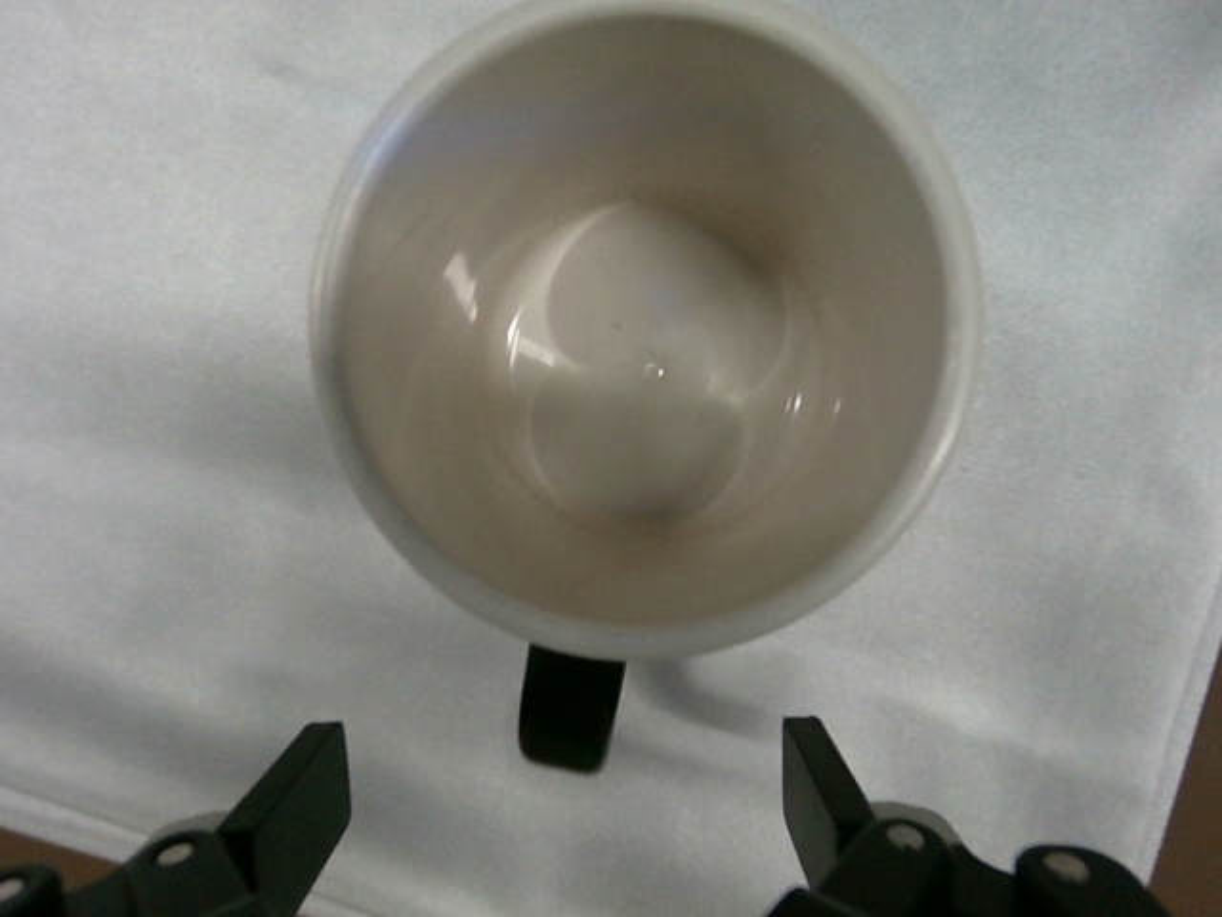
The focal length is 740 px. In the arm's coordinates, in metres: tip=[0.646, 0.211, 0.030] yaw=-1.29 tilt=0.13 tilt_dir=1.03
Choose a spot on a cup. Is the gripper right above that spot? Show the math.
Cup: at (646, 316)
Spot straight below the gripper: (571, 717)
Error right in the image: about 0.017 m
Error up in the image: about 0.096 m
Image right, in the arm's axes = (cos(yaw), sin(yaw)) = (cos(-1.29), sin(-1.29)) = (0.277, -0.961)
Image up, in the arm's axes = (-sin(yaw), cos(yaw)) = (0.961, 0.277)
Move = error right * image right + error up * image up = 0.017 * (0.277, -0.961) + 0.096 * (0.961, 0.277) = (0.097, 0.010) m
Goal = tip + move = (0.646, 0.211) + (0.097, 0.010) = (0.743, 0.221) m
Distance to move = sqrt(0.097^2 + 0.010^2) = 0.098 m
Lined up (within 0.02 m)? 0.098 >= 0.02, so no
